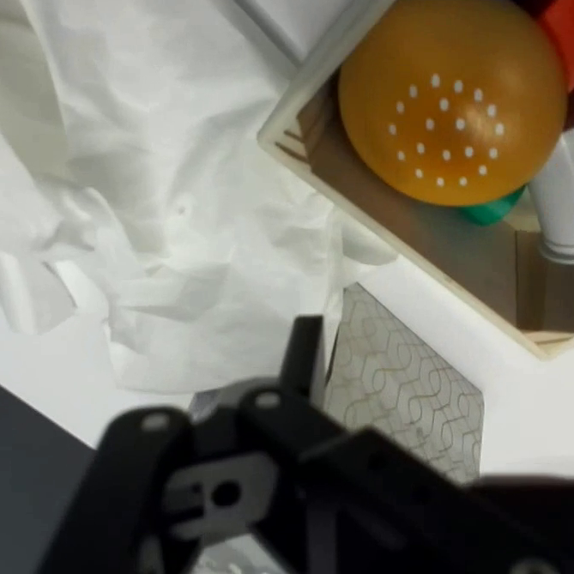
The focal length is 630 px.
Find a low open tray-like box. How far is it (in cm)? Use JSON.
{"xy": [414, 252], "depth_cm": 21.8}
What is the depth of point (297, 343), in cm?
13.9
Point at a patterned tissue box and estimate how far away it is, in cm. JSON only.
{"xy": [403, 376], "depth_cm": 30.5}
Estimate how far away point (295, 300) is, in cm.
26.0
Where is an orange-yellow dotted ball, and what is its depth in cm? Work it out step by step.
Position in the image: (453, 93)
Opposite edges: (382, 181), (529, 16)
Size in pixels = sqrt((529 - 382)^2 + (181 - 16)^2) = 221 px
True size ≈ 6.5 cm
Depth = focal length * true size / size in pixels = 630 * 6.5 / 221 = 18.5 cm
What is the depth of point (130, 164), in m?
0.236
